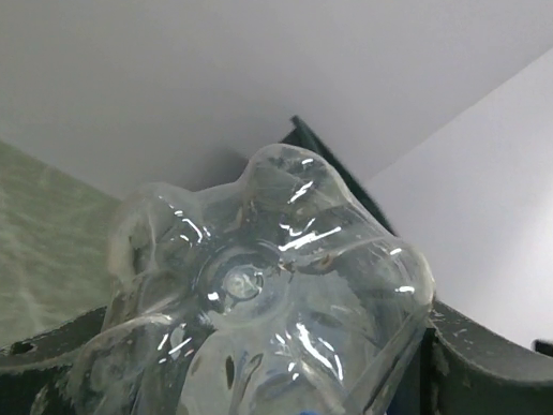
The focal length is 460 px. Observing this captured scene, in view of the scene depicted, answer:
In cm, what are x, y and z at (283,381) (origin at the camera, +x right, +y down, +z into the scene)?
(0.1, 2.9, 7.6)

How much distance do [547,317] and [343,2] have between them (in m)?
0.61

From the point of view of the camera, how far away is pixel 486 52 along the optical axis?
873mm

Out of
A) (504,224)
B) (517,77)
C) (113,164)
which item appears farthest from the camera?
(517,77)

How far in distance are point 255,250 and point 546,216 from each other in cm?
86.9

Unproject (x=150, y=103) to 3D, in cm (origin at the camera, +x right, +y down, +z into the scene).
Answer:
(-18.9, -15.7, 71.5)

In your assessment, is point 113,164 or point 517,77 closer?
point 113,164

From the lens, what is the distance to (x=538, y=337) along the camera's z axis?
2.406 ft

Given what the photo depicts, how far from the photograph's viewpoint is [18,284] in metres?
0.54

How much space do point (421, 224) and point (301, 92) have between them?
366 millimetres

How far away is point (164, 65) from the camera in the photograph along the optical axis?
0.68 meters

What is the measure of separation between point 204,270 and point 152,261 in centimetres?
1.0

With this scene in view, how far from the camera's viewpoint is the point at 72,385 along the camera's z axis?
65mm

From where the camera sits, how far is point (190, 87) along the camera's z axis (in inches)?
28.37

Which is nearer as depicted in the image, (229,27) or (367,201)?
(229,27)

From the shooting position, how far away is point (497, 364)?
66mm

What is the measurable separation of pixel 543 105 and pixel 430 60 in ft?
0.86

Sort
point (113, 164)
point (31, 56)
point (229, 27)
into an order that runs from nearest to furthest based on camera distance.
point (31, 56), point (229, 27), point (113, 164)

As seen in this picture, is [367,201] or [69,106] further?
[367,201]

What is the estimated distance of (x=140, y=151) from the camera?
77.5 centimetres

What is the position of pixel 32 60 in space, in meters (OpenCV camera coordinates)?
(-0.311, -0.188, 0.611)

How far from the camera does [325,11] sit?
0.70 meters
